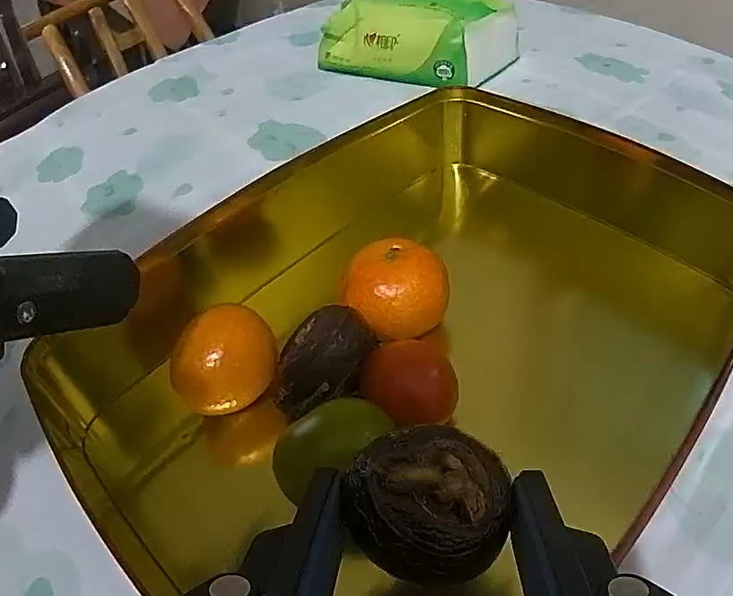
### Check which of point (116,108) and point (372,552) is farther from the camera.
point (116,108)

### Could you estimate how far point (166,530) is from the camera? No need to be exact.
164mm

### Compared with point (78,8), is point (626,244) closer to the camera?
yes

### How far into the scene is point (36,106), counting from the camera? No need to be exact.
1796mm

